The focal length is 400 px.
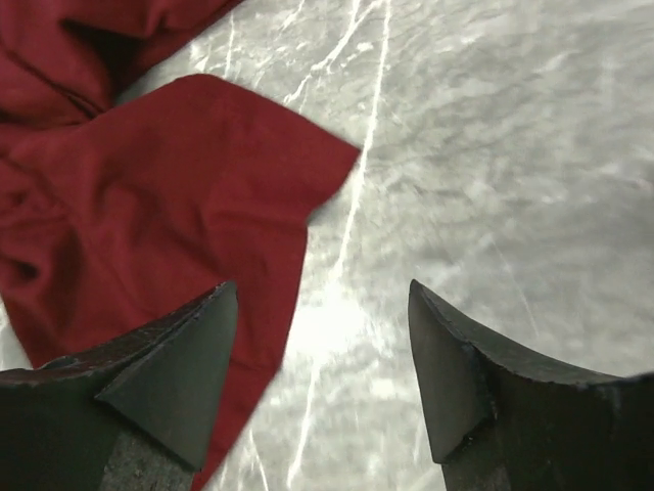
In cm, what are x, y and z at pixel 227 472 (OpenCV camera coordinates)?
(-8.0, 17.0, 29.7)

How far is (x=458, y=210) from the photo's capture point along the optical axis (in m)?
0.239

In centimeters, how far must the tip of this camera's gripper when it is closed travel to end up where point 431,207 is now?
11.9

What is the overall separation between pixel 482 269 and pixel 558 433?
197 millimetres

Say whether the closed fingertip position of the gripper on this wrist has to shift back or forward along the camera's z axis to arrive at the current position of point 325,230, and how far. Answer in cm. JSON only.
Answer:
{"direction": "forward", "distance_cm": 10.8}

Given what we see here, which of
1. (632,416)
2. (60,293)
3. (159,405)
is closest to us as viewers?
(632,416)

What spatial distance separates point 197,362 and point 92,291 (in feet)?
0.667

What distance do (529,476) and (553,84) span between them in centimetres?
22.1

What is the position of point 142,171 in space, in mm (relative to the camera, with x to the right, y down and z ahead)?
(-123, -46, 254)

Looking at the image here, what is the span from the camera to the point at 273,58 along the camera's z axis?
0.817ft

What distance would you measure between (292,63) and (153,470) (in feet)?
0.748

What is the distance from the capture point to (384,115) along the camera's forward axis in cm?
24.0

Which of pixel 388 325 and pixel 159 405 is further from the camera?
pixel 388 325

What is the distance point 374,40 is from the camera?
23.6 centimetres

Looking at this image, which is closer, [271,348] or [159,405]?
[159,405]

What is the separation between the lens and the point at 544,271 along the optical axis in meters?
0.233

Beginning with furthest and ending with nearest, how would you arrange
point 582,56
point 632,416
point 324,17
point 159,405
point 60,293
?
point 60,293 > point 324,17 > point 582,56 > point 159,405 > point 632,416

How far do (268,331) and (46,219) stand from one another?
0.167 metres

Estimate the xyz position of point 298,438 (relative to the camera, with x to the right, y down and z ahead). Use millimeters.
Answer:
(-26, 137, 280)

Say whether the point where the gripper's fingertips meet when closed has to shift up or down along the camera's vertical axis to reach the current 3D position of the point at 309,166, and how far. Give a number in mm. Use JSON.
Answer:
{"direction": "up", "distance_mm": 67}

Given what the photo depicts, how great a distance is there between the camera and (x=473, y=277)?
0.242 m

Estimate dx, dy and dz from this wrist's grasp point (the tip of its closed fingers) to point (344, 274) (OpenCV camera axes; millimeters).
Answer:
(11, 2, 109)

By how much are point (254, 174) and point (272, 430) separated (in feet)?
0.587

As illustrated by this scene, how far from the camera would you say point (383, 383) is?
26.2cm

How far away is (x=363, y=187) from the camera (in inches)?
9.78

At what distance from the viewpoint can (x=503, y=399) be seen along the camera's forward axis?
0.208 feet
